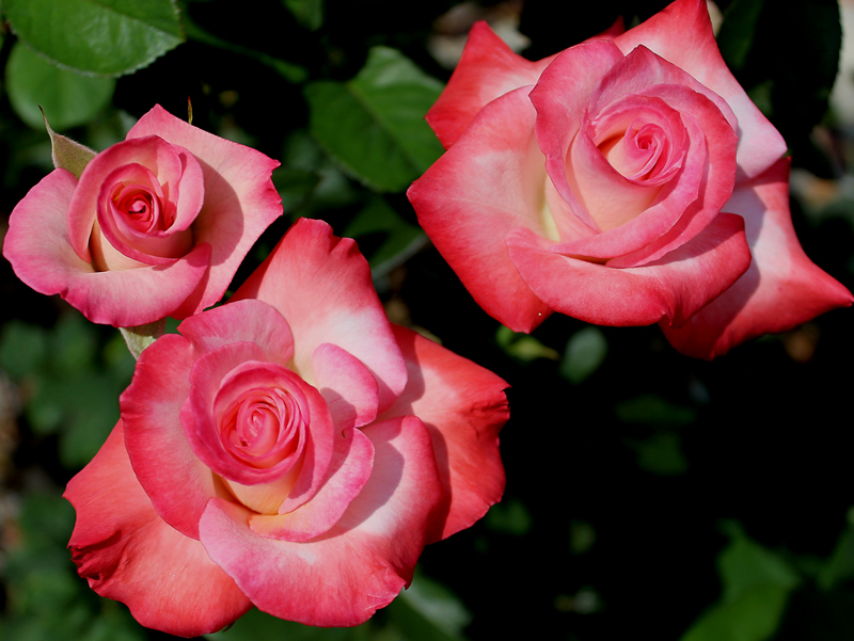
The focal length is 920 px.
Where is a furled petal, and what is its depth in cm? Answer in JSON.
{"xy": [635, 284], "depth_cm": 23.0}
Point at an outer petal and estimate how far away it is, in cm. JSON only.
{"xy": [488, 207], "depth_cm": 24.1}
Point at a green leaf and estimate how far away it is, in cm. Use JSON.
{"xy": [378, 121], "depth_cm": 32.2}
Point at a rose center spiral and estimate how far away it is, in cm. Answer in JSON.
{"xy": [262, 427], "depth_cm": 22.1}
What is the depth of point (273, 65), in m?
0.33
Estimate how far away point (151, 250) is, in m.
0.23
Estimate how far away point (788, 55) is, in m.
0.30
